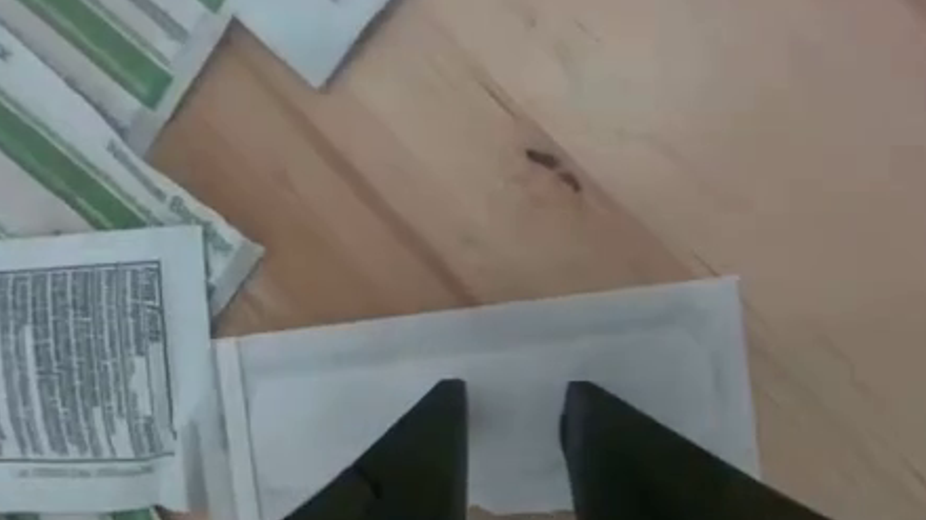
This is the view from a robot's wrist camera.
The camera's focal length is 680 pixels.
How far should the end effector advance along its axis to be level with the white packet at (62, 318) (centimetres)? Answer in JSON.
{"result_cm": 0.9}

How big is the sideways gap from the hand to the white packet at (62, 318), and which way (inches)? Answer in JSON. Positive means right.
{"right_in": -3.0}

